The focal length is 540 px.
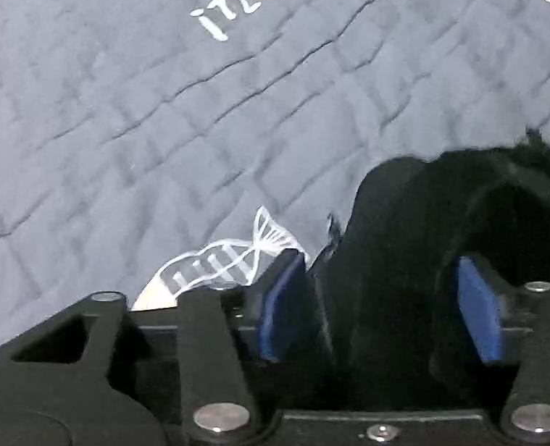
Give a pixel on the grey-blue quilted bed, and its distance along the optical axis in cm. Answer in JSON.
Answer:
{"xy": [222, 88], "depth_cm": 49.3}

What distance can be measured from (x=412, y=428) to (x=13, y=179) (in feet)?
1.517

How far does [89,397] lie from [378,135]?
0.401 m

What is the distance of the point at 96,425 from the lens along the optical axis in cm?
6.6

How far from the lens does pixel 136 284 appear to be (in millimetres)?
380

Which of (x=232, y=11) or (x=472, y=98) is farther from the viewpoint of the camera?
(x=232, y=11)

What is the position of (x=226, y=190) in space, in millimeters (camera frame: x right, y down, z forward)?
(-38, -25, 423)

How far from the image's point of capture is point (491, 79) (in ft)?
1.552

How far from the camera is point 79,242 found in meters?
0.404

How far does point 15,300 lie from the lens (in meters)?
0.377

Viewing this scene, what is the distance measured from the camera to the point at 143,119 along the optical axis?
0.479 m

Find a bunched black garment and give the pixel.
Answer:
(483, 219)

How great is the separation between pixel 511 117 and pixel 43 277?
41.0 cm

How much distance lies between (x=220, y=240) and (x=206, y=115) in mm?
133

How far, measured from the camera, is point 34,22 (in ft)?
1.974

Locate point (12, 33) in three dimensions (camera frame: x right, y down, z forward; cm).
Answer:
(-33.5, -21.4, 59.1)

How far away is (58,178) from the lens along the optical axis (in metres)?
0.443

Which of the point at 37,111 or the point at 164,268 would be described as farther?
the point at 37,111

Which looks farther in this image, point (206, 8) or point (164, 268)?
point (206, 8)
